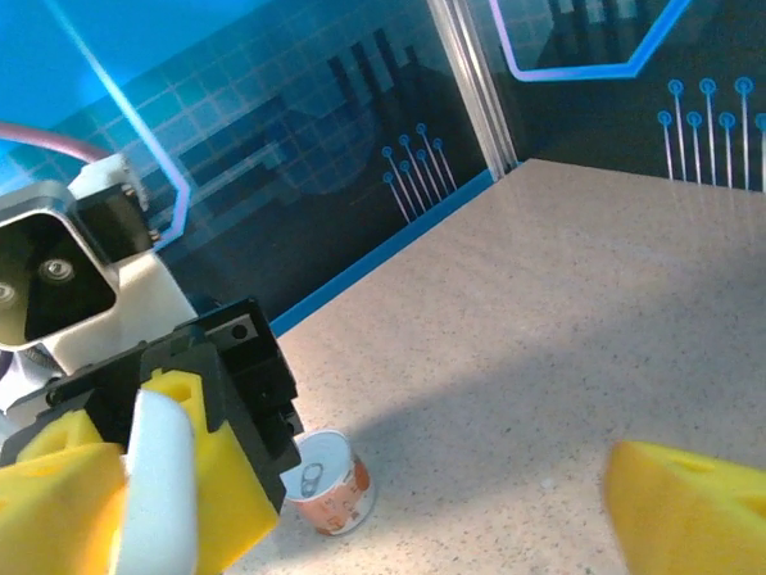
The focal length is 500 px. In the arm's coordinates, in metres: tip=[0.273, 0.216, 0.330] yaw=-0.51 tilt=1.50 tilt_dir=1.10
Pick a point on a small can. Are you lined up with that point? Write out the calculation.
Small can: pixel (331, 488)
Where the gripper would land if lowered straight down: below the image
Error right in the image ≈ -0.144 m
Error up in the image ≈ 0.215 m
Image right, in the arm's axes = (cos(yaw), sin(yaw)) = (cos(-0.51), sin(-0.51)) = (0.873, -0.488)
Image up, in the arm's axes = (-sin(yaw), cos(yaw)) = (0.488, 0.873)
Move = error right × image right + error up × image up = -0.144 × (0.873, -0.488) + 0.215 × (0.488, 0.873) = (-0.021, 0.258) m
Goal = tip + move = (0.273, 0.216) + (-0.021, 0.258) = (0.252, 0.474) m
Length of the move = √((-0.021)² + 0.258²) = 0.259 m
Lined up (within 0.02 m)? 0.259 ≥ 0.02, so no
